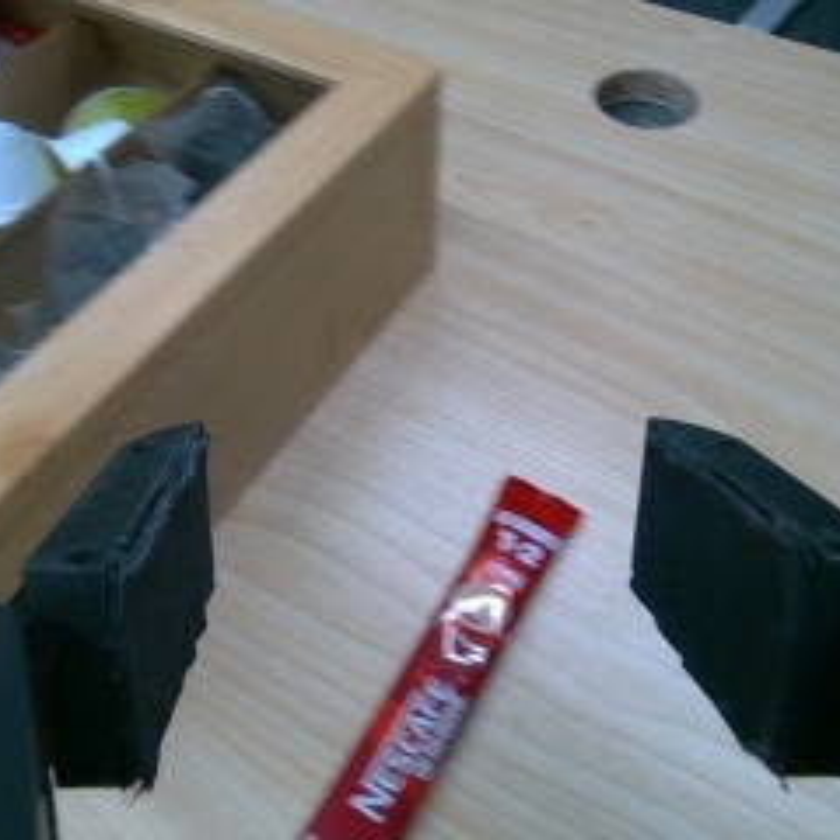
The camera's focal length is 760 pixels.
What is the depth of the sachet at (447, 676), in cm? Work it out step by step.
Real span: about 2.1 cm
Edge pixels: (411, 656), (477, 694)
Span in pixels = sqrt((477 - 411)^2 + (694 - 656)^2) = 76 px
Depth = focal length * real span / span in pixels = 760 * 2.1 / 76 = 21.0 cm
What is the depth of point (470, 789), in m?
0.202
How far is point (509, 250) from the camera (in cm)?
31.4
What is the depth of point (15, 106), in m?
0.282
